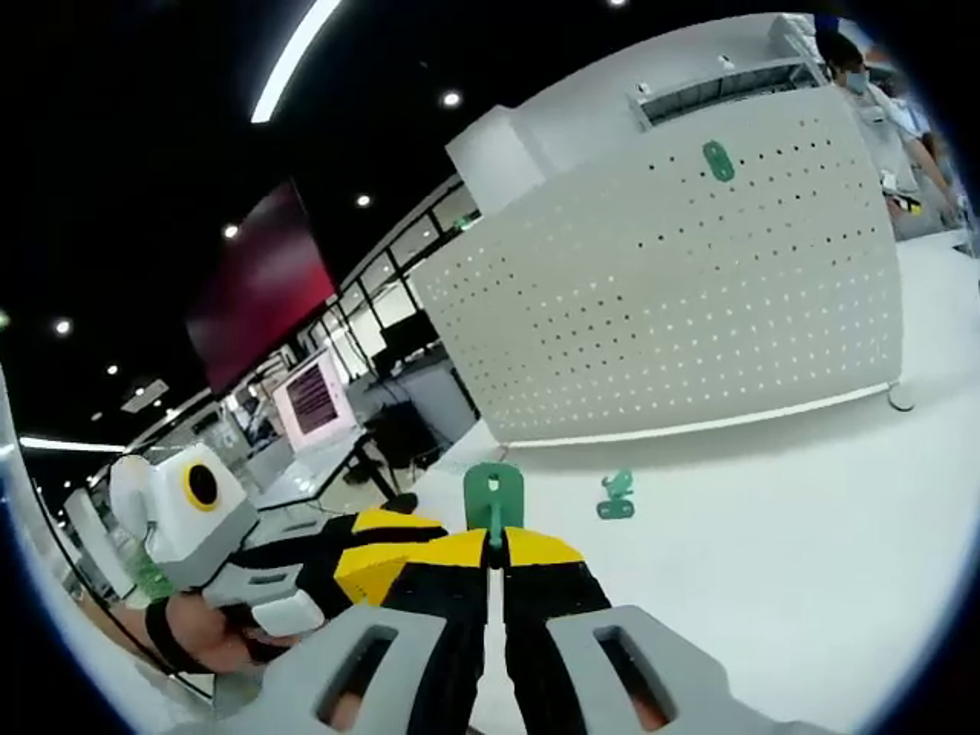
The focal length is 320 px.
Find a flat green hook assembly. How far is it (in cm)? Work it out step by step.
Location: (495, 498)
Edges: (464, 504), (524, 504)
Apparent size = 524 - 464 = 60 px
True size ≈ 2.5 cm
Distance from the camera = focal length · true size / apparent size = 320 · 2.5 / 60 = 13.3 cm
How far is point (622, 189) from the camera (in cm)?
29.6
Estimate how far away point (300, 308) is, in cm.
62.0
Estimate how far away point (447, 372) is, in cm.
233.0
